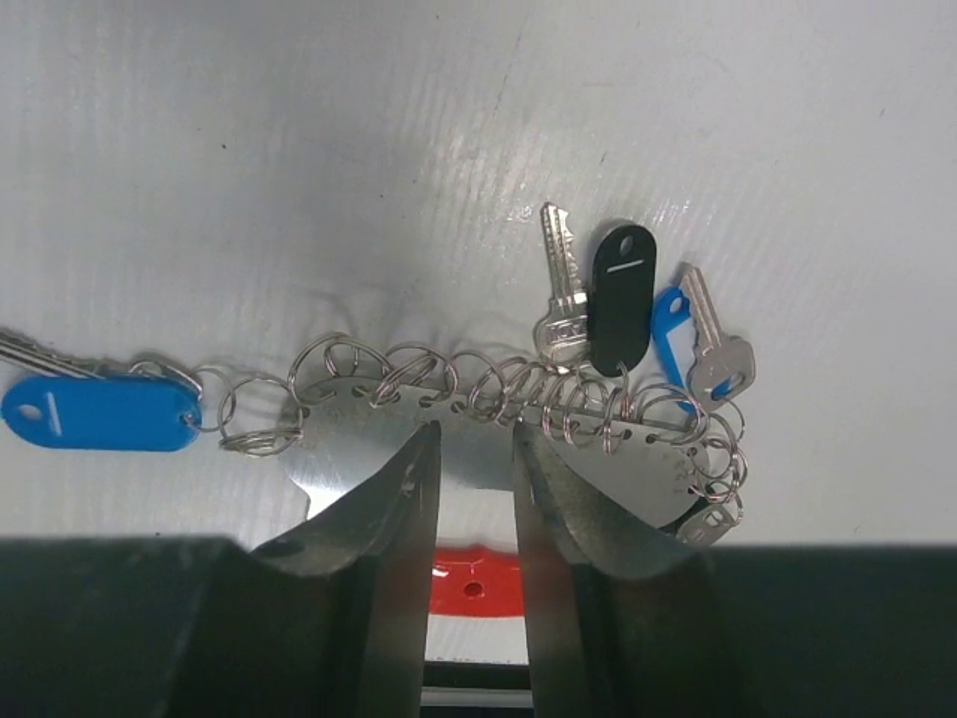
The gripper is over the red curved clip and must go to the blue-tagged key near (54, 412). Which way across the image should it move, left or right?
left
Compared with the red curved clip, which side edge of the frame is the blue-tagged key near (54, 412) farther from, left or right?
right
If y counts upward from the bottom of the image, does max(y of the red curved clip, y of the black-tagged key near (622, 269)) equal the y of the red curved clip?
no
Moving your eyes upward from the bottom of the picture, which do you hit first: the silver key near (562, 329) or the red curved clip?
the red curved clip
